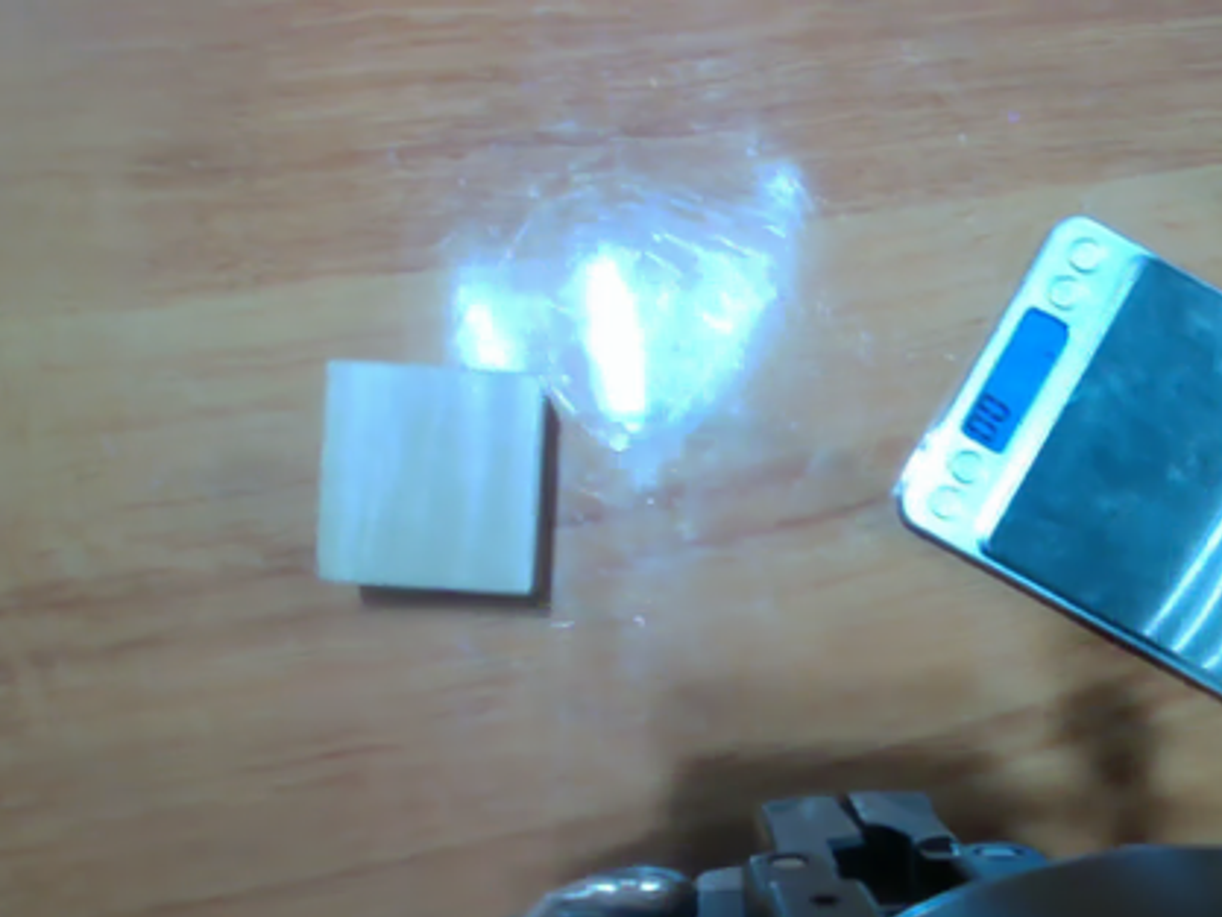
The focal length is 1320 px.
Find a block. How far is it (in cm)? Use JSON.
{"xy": [432, 473], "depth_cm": 36.1}
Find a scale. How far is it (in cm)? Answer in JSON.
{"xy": [1161, 464], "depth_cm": 39.6}
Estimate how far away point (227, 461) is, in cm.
41.9
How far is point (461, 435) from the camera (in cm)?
36.1
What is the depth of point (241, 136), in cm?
41.9
